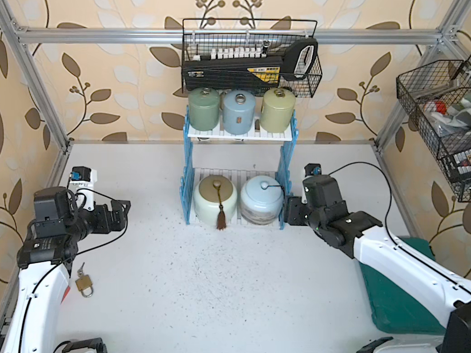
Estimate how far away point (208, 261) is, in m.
0.940
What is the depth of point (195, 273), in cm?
91.6
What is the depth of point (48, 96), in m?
1.117
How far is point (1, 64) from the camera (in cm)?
91.2
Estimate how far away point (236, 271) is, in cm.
91.8
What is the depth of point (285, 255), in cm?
95.3
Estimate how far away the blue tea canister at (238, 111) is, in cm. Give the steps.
Actual span: about 8.1 cm
Edges: (222, 111), (255, 111)
Span in pixels = 255 - 222 = 33 px
Focal length: about 330 px
Distance = focal length * actual span / span in pixels = 330 * 8.1 / 33 = 81.0 cm
